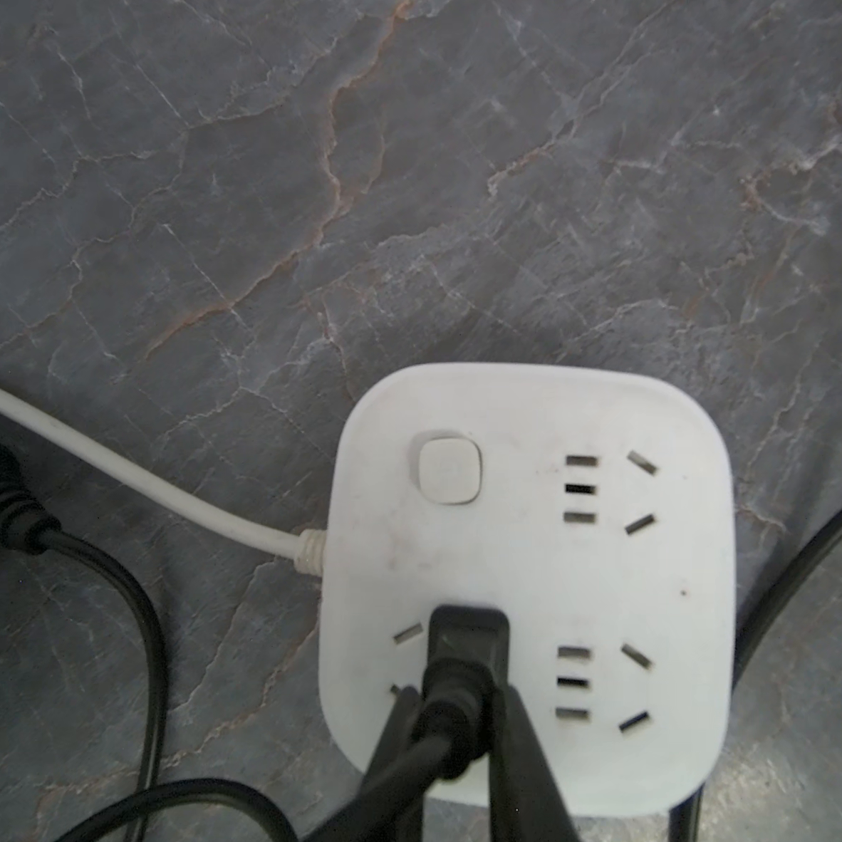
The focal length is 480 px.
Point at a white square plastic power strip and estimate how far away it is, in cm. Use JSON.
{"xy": [589, 541], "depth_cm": 11.3}
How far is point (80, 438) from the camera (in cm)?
15.4
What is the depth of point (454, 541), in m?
0.115
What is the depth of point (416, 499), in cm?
11.6
